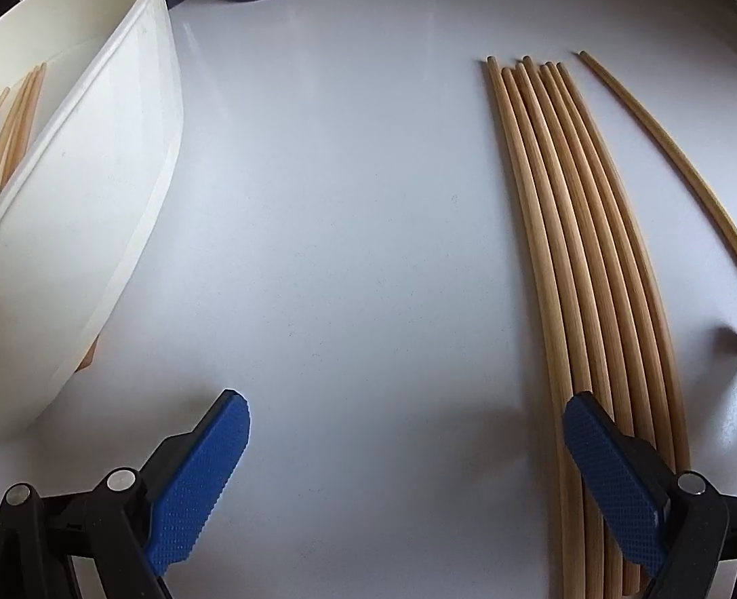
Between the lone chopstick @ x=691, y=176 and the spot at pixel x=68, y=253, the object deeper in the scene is the lone chopstick @ x=691, y=176.
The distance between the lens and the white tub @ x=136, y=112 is 0.11 meters.
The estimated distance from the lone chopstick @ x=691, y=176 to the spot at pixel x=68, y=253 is 0.25 meters.
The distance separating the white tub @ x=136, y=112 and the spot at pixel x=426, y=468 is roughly 0.15 meters.
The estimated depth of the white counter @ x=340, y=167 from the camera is 0.16 meters.
